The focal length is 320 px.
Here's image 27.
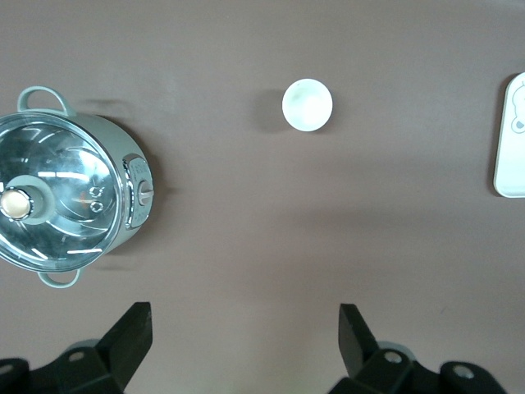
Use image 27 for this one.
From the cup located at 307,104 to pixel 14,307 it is 71 cm.
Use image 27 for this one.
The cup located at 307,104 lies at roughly 54 cm from the camera.
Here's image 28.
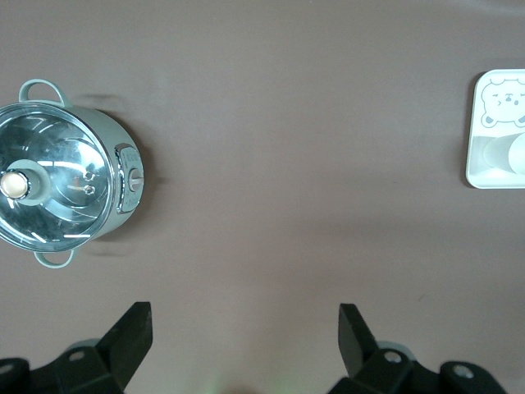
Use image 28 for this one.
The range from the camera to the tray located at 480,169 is 62 cm.
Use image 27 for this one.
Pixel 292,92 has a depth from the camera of 51 cm.
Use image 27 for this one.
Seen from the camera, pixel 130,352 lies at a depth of 13 cm.
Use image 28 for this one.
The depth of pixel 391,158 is 62 cm.
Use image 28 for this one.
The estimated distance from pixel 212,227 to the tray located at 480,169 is 54 cm.
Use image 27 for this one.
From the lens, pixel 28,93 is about 46 cm away.
